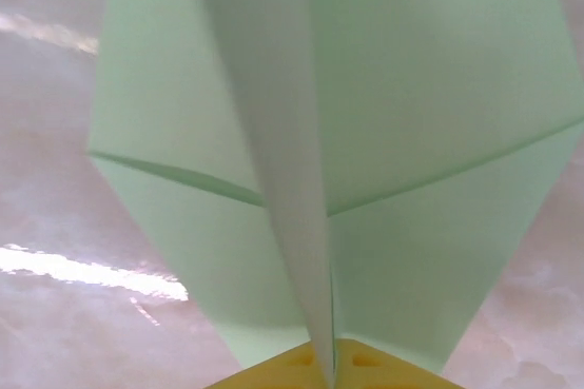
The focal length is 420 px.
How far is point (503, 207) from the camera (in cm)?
10.7
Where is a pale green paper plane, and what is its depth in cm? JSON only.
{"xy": [337, 130], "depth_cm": 9.7}
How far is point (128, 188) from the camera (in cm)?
9.4
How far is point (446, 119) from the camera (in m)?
0.098
